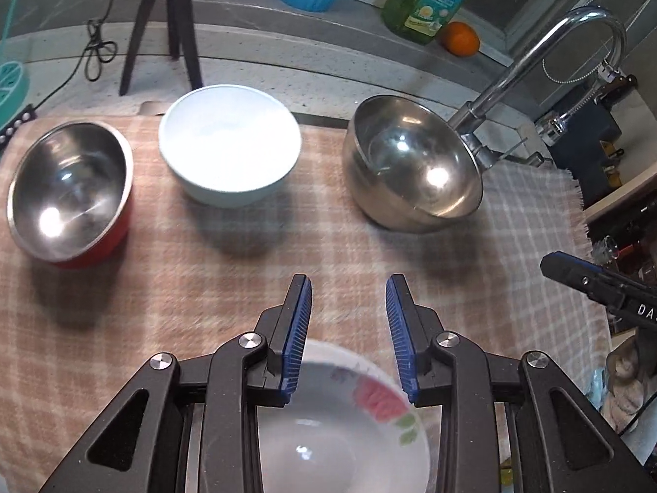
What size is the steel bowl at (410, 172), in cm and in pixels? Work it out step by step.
Physical size ≈ 12.9 cm
Edge pixels: (359, 106), (449, 224)
Size in pixels = √((449 − 359)² + (224 − 106)²) = 148 px
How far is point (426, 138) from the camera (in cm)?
31.4
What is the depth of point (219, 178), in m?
0.183
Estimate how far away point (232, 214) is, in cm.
23.6
